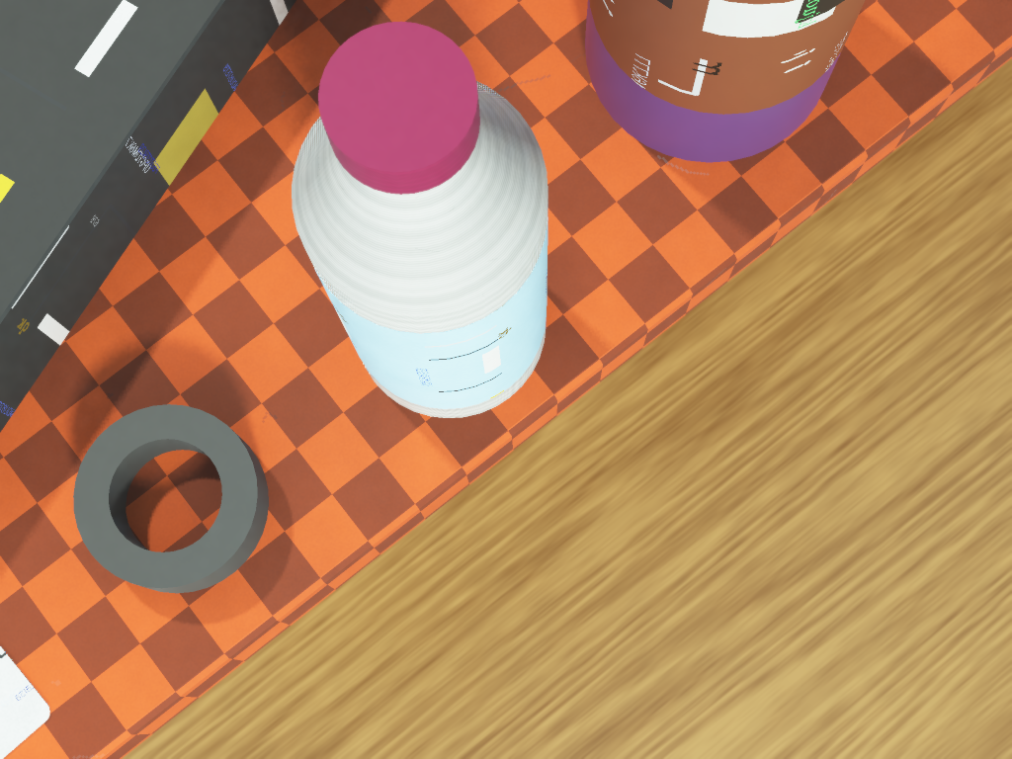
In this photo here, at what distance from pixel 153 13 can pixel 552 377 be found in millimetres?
154

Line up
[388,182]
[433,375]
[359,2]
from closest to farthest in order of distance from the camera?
[388,182]
[433,375]
[359,2]

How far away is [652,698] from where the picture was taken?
3.811 ft

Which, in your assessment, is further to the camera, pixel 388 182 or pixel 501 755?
pixel 501 755

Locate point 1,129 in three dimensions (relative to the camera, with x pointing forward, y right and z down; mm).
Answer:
(440, -140, -69)

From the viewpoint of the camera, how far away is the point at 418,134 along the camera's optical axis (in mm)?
297

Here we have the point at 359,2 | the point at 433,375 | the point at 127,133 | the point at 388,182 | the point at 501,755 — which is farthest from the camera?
the point at 501,755

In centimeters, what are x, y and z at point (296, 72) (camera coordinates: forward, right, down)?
(49.1, -6.5, -9.5)

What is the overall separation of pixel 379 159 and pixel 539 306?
0.395 feet

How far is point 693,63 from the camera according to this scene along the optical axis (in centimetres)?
41.4

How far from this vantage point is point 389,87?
299mm

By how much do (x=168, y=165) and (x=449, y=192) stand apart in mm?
183

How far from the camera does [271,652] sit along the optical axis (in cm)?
117.4

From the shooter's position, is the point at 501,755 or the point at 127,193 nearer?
the point at 127,193

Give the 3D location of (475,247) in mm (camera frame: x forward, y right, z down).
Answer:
(333, -6, -28)

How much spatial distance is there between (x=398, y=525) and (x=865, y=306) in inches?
32.28

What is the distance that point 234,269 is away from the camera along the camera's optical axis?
47.9cm

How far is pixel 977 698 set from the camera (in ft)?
3.795

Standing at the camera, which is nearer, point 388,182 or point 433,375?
point 388,182

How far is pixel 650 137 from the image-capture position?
476mm

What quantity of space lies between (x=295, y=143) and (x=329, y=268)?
0.152m

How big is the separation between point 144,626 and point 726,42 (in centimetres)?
23.0

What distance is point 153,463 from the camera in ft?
1.533
